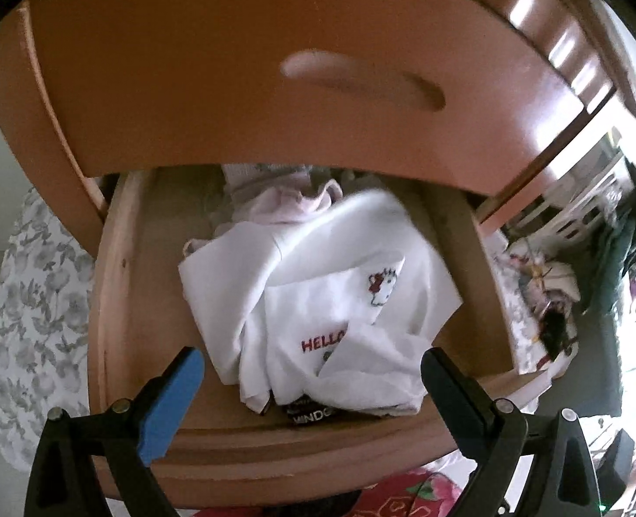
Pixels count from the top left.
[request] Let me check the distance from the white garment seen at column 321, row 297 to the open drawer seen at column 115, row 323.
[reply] 0.164 m.
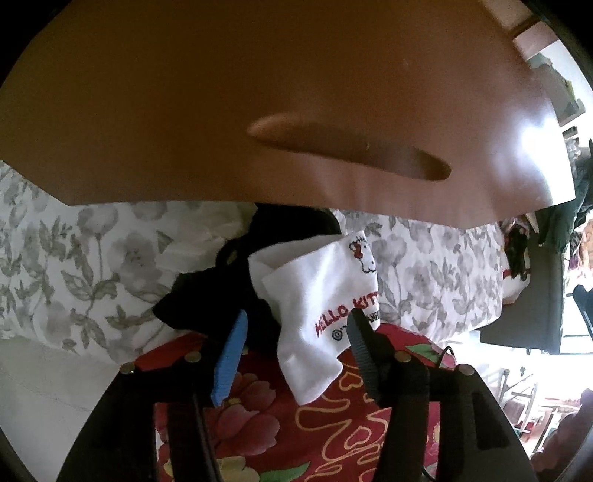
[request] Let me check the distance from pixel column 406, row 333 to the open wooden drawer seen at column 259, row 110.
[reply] 0.256 m.
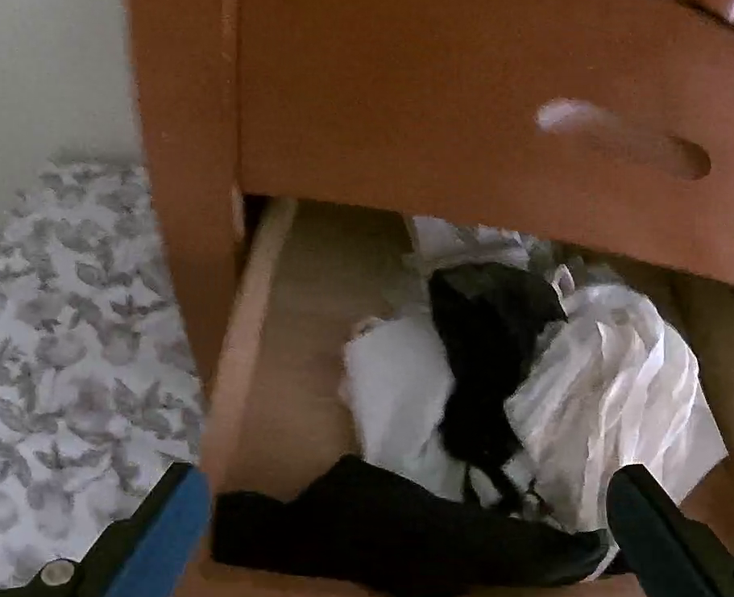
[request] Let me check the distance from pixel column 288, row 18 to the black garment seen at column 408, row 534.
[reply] 0.211 m.
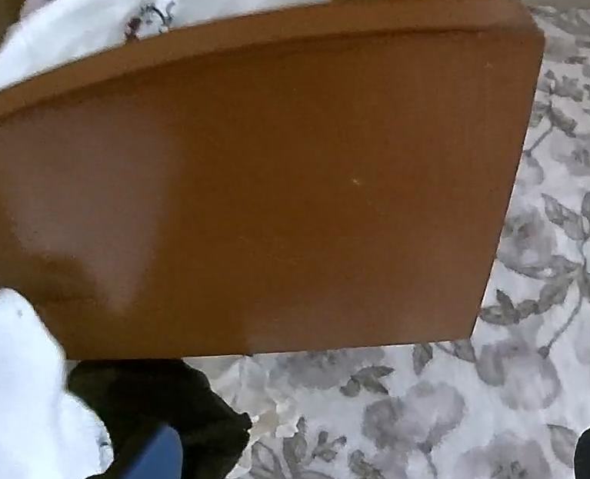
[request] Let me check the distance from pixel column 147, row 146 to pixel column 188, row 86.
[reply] 0.021 m.
